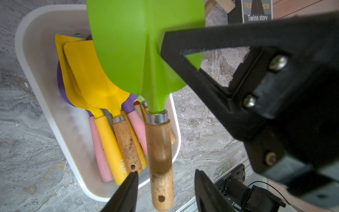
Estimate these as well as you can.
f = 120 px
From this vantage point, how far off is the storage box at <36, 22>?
120 millimetres
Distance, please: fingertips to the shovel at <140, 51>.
88 millimetres
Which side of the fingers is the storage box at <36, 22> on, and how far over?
132 millimetres to the left
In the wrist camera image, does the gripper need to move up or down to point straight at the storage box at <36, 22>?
Up
